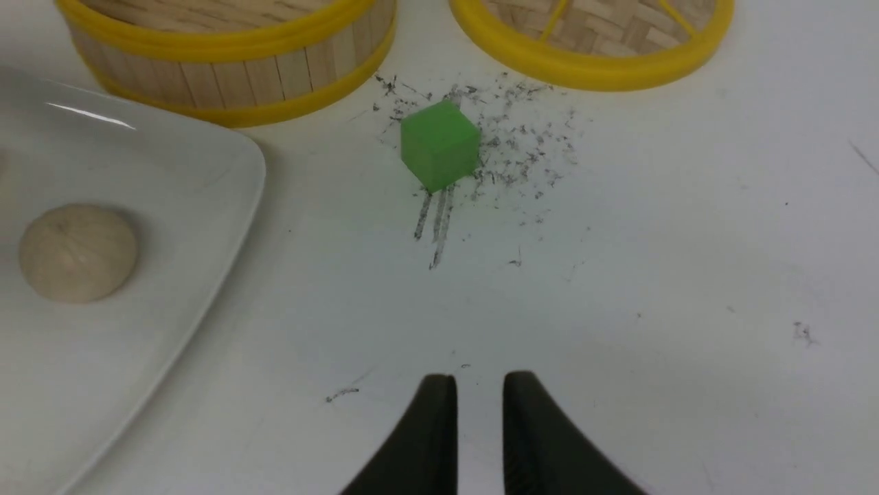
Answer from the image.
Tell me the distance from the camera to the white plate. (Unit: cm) approximately 37.4 cm
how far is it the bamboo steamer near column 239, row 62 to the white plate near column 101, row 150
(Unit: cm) approximately 10.1 cm
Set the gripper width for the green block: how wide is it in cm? approximately 4.8 cm
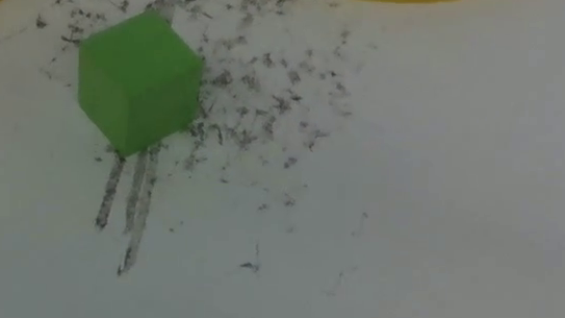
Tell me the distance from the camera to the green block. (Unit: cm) approximately 34.6 cm
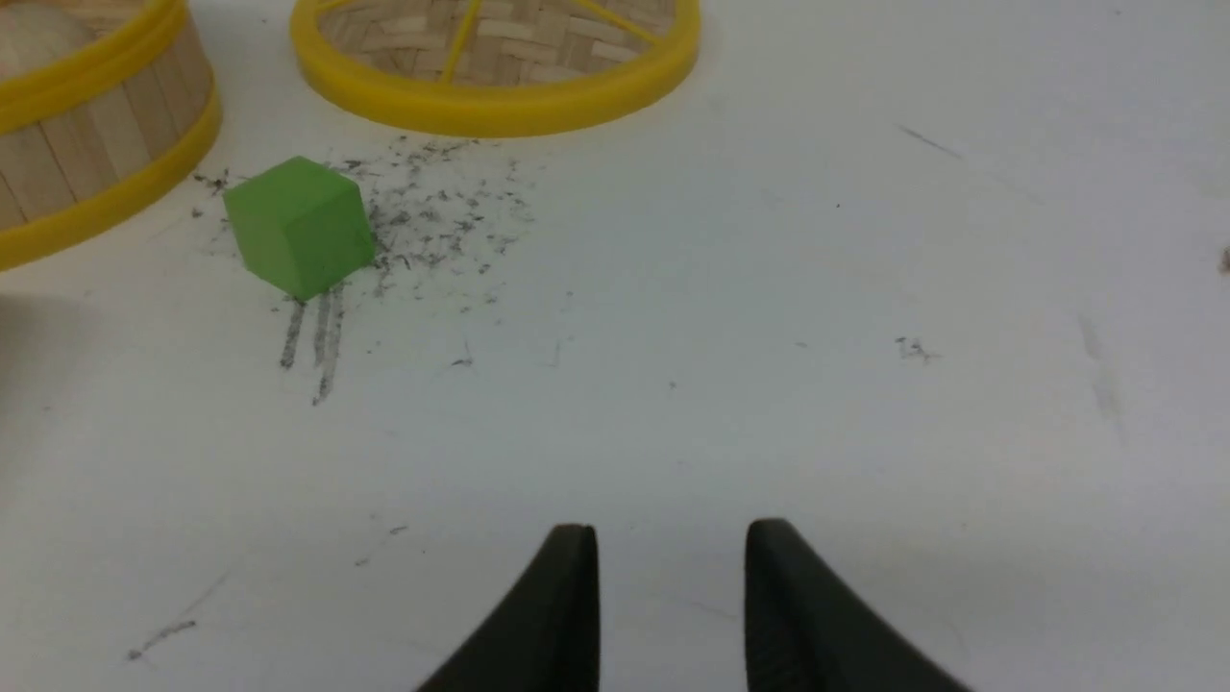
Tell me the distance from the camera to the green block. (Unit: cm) approximately 30.0 cm
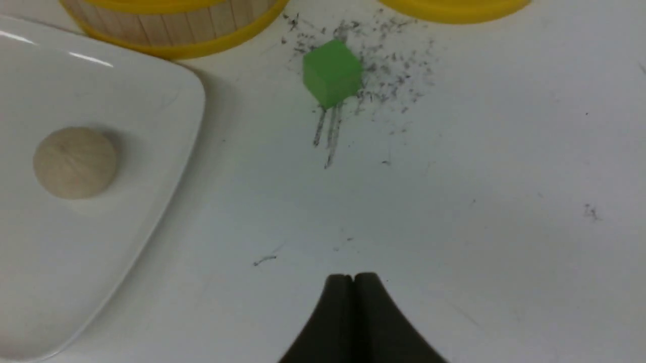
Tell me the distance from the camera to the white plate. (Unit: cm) approximately 37.4 cm
